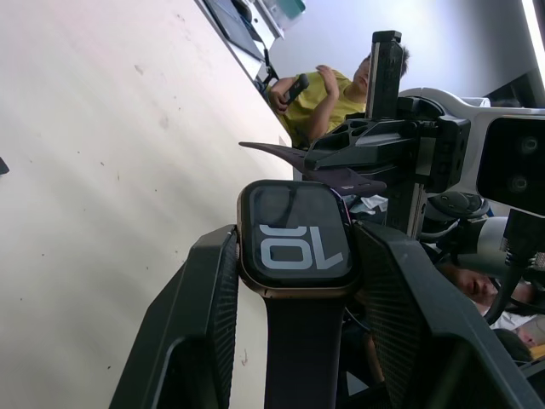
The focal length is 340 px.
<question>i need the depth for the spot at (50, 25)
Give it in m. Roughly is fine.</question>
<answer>0.21 meters</answer>
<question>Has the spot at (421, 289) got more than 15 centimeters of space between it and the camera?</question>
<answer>no</answer>
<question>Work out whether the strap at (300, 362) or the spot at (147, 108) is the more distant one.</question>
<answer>the spot at (147, 108)</answer>
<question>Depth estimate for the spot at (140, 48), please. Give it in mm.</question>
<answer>297 millimeters</answer>
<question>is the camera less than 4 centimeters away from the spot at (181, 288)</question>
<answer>no</answer>
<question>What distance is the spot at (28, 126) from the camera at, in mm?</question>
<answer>155 millimeters</answer>
